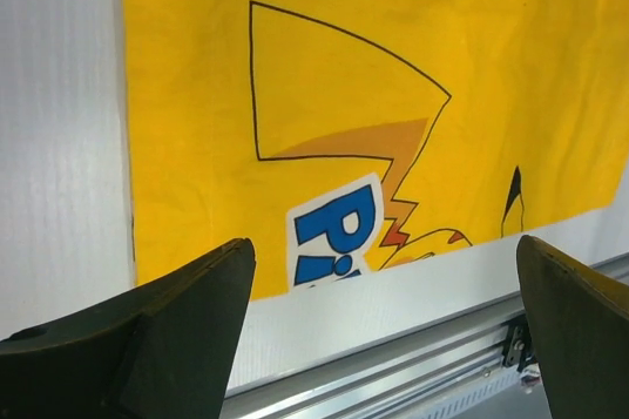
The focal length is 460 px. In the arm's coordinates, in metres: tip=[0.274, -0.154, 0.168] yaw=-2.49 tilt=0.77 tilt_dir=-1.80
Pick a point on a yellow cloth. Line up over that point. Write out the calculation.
Yellow cloth: at (380, 88)
Going straight down, the gripper lands at: (227, 140)
Gap right in the image ≈ 0.108 m
Gap up in the image ≈ 0.016 m
Image right, in the arm's axes = (cos(yaw), sin(yaw)) = (cos(-2.49), sin(-2.49)) = (-0.795, -0.606)
Image up, in the arm's axes = (-sin(yaw), cos(yaw)) = (0.606, -0.795)
Move = gap right × image right + gap up × image up = 0.108 × (-0.795, -0.606) + 0.016 × (0.606, -0.795) = (-0.076, -0.078) m
Target = tip + move = (0.274, -0.154) + (-0.076, -0.078) = (0.198, -0.232) m
Distance to move = √((-0.076)² + (-0.078)²) = 0.109 m
Already lined up (within 0.02 m)? 0.109 ≥ 0.02, so no
